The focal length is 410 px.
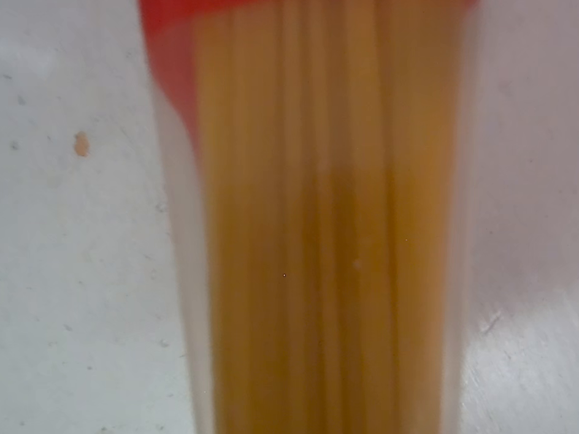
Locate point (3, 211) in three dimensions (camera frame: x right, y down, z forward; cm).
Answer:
(-10.3, -0.2, 15.9)

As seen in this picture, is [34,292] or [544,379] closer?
[544,379]

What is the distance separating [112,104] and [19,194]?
0.05 metres

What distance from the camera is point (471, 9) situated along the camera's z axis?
12.1 cm

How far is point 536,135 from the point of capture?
120mm

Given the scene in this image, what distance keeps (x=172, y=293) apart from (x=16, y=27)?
0.328ft

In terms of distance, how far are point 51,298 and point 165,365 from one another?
0.160 ft

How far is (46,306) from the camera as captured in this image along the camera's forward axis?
0.16 meters

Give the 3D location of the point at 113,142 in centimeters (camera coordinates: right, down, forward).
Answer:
(-6.0, -2.4, 14.8)

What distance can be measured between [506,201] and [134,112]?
0.12 meters

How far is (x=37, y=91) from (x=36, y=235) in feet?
0.15

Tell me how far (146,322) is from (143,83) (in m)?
0.08

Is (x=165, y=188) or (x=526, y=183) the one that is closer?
(x=526, y=183)

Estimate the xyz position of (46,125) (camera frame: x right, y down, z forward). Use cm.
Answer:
(-8.4, -2.9, 15.2)

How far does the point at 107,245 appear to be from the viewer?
0.498 feet

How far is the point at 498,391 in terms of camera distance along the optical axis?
128 millimetres

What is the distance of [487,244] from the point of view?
125 millimetres

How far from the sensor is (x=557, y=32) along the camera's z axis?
116 millimetres

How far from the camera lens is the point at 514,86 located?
120 mm

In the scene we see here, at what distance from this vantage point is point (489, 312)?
0.13m
